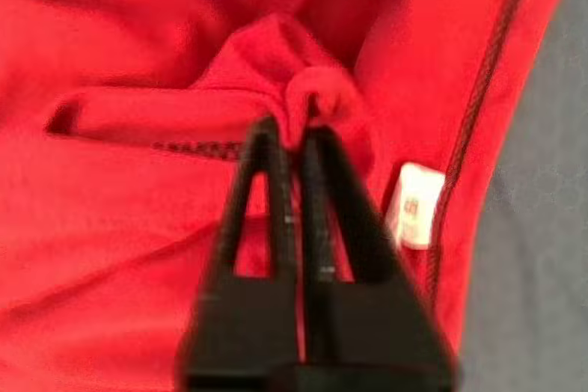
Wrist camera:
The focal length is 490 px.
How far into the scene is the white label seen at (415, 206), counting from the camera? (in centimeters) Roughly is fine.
That's 15 centimeters.
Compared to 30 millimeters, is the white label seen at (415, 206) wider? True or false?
false
